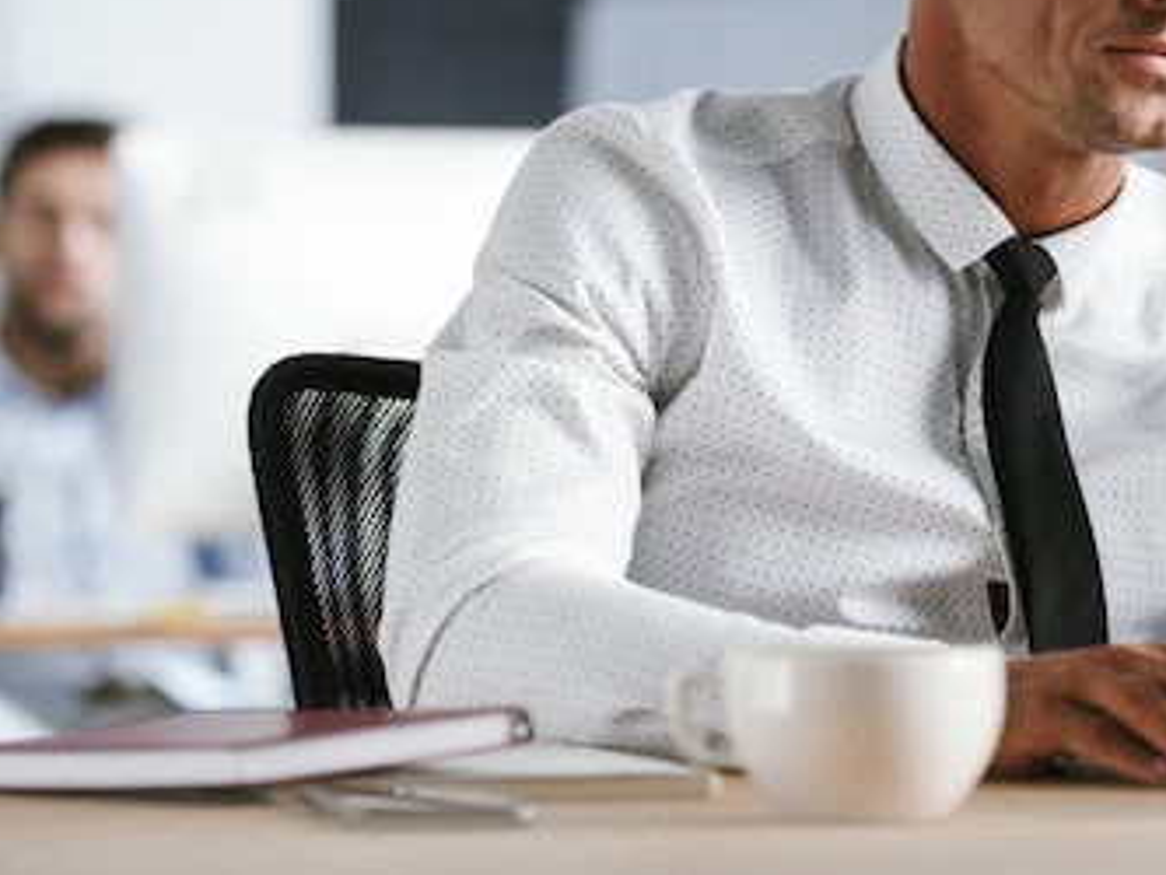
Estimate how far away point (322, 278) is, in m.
4.020
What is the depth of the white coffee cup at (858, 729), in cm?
192.1
